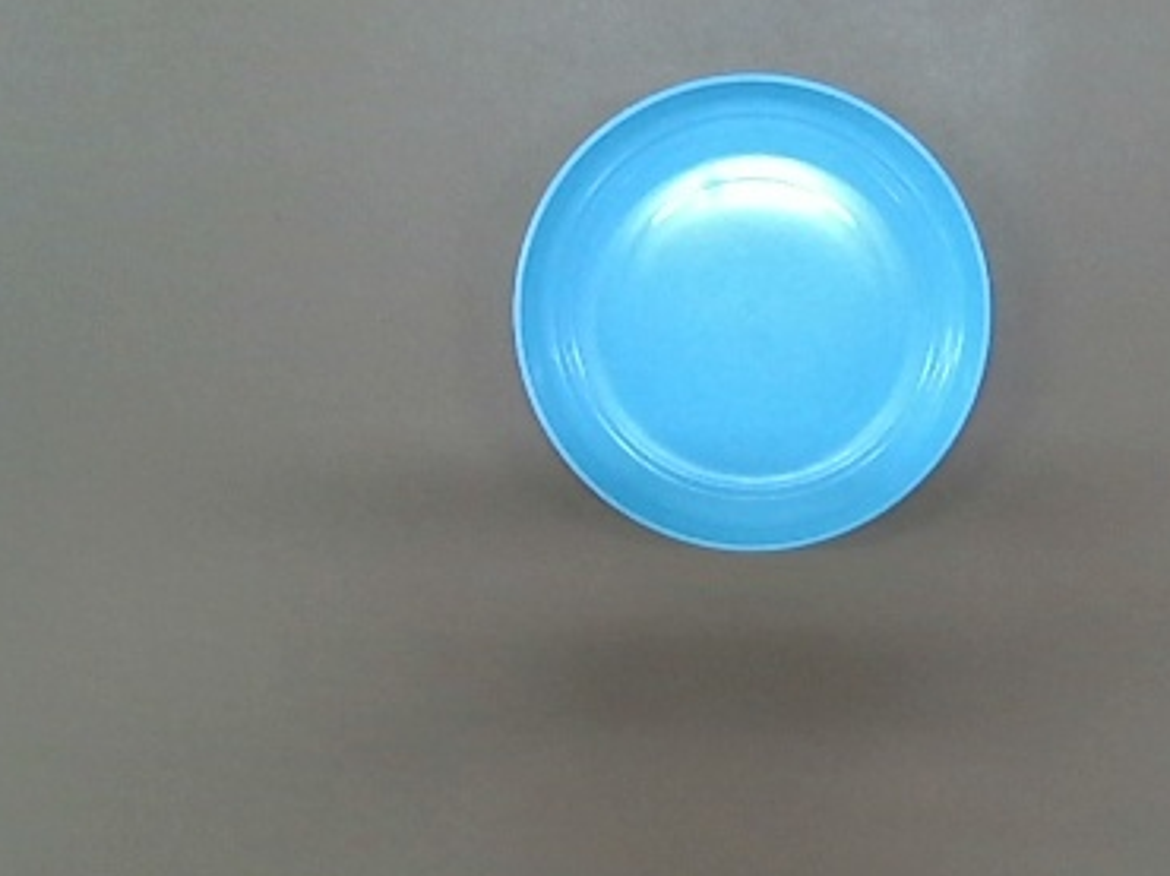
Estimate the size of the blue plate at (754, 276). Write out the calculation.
Real span ≈ 19.4 cm
Edges: (752, 77), (752, 548)
Span in pixels = 548 - 77 = 471 px
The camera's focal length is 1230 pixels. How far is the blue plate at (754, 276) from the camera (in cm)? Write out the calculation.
Depth = focal length × real span / span in pixels = 1230 × 19.4 / 471 = 50.7 cm
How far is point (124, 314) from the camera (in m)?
0.525
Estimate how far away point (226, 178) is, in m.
0.514
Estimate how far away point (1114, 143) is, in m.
0.515
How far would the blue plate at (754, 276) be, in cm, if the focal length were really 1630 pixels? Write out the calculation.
Depth = focal length × real span / span in pixels = 1630 × 19.4 / 471 = 67.1 cm
